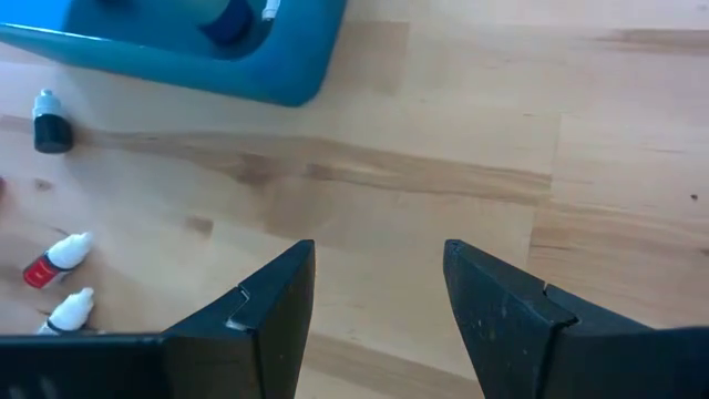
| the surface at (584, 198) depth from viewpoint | 6 in |
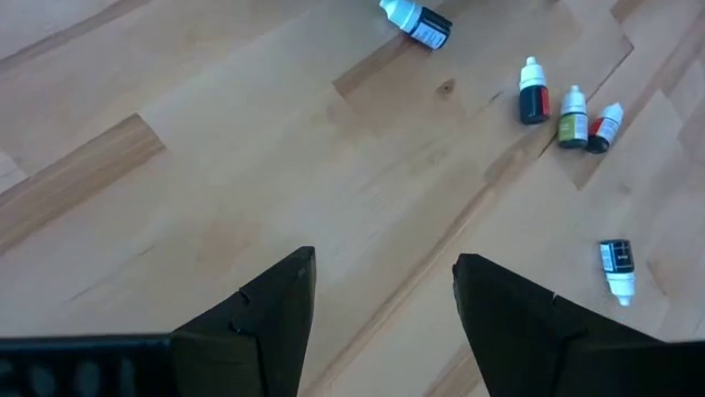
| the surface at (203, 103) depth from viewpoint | 7 in |
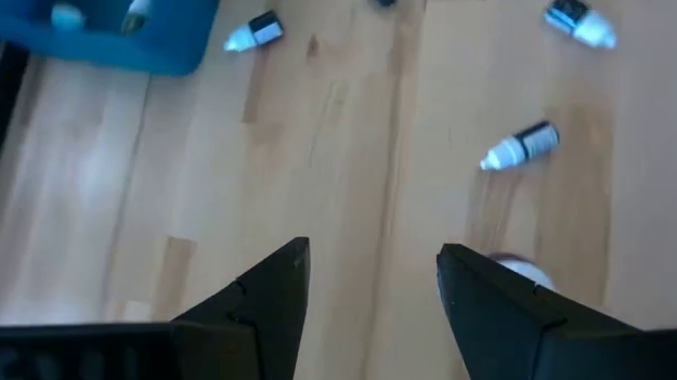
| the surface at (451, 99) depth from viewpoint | 10 in |
